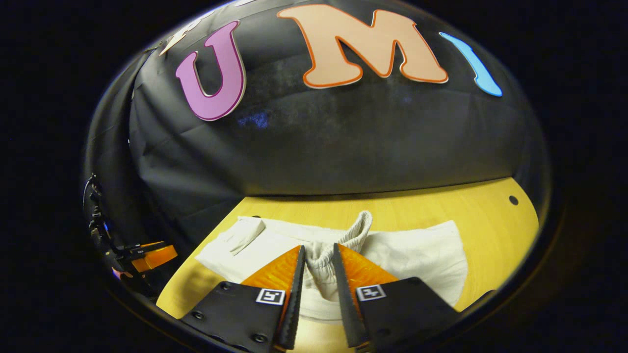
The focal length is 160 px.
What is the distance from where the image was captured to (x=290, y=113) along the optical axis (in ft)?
1.04

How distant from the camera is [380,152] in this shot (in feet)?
1.14

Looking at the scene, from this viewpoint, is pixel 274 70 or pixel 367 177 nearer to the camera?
pixel 274 70

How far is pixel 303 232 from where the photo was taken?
36.5 centimetres

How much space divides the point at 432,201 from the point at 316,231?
1.119 feet

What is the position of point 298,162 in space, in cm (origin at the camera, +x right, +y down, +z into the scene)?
(-4.4, -5.5, 40.5)

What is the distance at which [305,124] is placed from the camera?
335 millimetres

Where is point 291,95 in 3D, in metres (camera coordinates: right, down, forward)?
(-0.049, -0.206, 0.288)

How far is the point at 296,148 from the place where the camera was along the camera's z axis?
0.38 meters

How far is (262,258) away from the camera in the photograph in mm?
308

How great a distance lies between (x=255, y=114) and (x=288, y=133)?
9.8 centimetres

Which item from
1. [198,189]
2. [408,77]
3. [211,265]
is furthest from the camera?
[198,189]

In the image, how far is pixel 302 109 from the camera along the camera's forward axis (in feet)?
1.02

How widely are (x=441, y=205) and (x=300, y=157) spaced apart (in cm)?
42.2

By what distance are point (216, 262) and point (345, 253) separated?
1.251 ft

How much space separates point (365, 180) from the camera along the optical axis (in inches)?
16.11

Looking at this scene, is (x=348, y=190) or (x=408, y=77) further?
(x=348, y=190)

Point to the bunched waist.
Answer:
(326,255)
